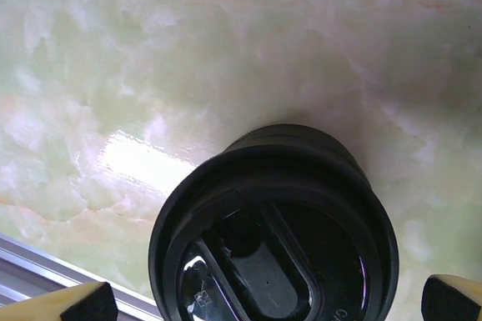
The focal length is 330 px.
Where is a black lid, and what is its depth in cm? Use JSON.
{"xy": [273, 249], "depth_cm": 10.0}
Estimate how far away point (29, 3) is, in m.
0.175
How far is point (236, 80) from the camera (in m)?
0.171
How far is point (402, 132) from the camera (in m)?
0.167
